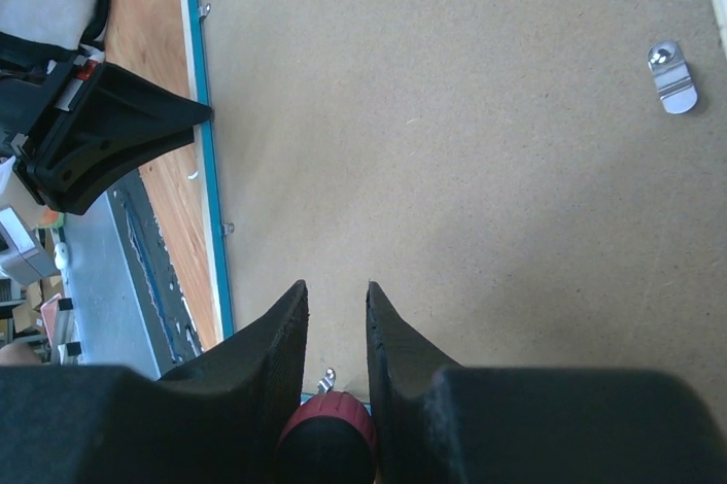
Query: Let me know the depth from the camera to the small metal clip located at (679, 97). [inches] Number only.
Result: 5.0
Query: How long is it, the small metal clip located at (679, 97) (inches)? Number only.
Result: 0.9
